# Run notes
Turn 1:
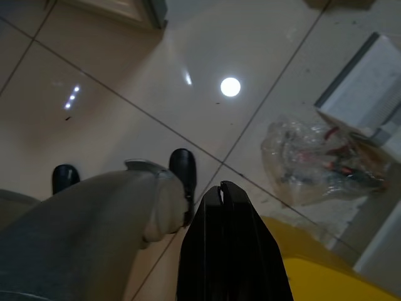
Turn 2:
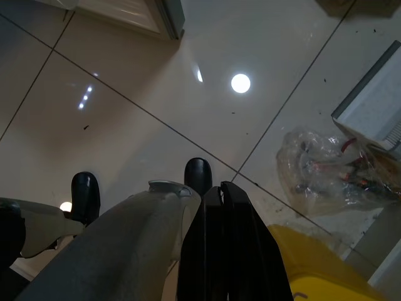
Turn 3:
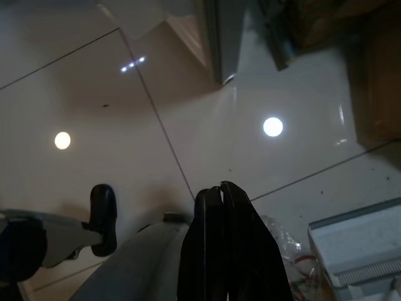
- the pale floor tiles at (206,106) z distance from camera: 26.5 inches
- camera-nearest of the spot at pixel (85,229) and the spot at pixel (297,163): the spot at pixel (85,229)
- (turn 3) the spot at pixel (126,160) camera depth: 27.5 inches
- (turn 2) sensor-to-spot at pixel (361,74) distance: 23.9 inches
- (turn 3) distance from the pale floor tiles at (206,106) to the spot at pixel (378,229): 20.7 inches
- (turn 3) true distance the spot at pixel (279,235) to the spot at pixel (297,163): 7.4 inches
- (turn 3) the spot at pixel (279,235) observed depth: 25.1 inches
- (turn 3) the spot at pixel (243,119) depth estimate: 26.1 inches
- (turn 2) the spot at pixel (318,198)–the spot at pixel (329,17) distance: 17.2 inches
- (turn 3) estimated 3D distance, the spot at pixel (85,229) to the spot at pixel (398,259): 27.3 inches
